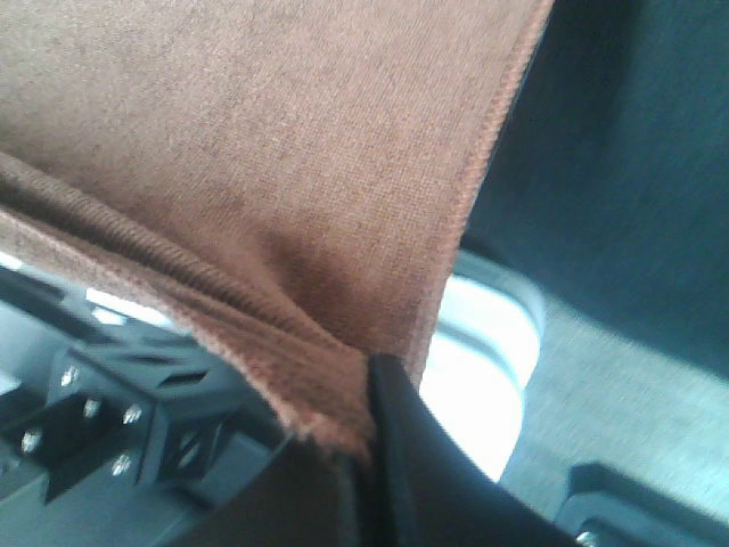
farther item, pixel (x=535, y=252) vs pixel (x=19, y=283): pixel (x=19, y=283)
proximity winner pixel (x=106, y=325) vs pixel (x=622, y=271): pixel (x=622, y=271)
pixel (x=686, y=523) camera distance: 248 mm
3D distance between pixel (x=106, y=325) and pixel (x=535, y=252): 339 mm
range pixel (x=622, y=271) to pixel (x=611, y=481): 95 mm
